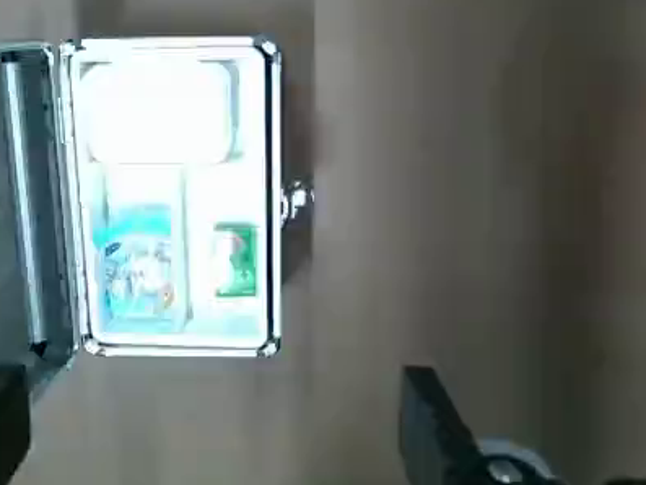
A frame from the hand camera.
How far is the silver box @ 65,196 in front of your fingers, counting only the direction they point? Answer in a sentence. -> Only counting the approach direction, the silver box @ 65,196 is forward of the fingertip plane by 33.7 cm.
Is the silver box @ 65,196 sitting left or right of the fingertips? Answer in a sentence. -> For alignment with the silver box @ 65,196, the direction of travel is left.
